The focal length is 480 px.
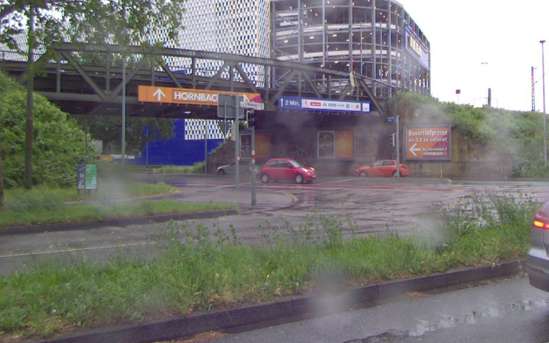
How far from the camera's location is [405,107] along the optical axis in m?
40.9

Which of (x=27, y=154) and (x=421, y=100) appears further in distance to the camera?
(x=421, y=100)

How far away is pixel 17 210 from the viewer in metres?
11.1

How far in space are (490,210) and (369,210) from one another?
4.86m

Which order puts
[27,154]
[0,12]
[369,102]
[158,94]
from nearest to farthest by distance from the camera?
[0,12] < [27,154] < [158,94] < [369,102]

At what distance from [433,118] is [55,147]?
2901 centimetres

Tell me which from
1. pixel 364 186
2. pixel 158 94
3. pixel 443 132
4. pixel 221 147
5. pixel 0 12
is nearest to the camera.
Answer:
pixel 0 12

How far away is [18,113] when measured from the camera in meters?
24.7

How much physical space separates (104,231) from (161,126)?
174 feet

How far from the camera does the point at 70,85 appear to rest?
104 ft

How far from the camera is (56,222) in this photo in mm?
11060

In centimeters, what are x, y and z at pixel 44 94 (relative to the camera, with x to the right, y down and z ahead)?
(-1402, -453, 2993)

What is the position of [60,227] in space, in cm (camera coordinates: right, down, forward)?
(-472, 118, 1093)

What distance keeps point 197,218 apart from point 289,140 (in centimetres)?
3288

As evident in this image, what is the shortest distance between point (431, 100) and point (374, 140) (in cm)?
589

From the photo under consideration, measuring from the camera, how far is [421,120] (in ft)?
131

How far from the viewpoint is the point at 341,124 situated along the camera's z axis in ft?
141

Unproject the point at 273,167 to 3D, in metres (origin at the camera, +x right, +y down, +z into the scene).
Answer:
(-0.05, -0.26, 30.57)

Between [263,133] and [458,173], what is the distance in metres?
18.3

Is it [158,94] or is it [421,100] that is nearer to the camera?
[158,94]

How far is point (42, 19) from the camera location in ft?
44.5

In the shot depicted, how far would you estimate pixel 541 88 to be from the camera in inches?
1457

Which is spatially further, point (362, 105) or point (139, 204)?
point (362, 105)
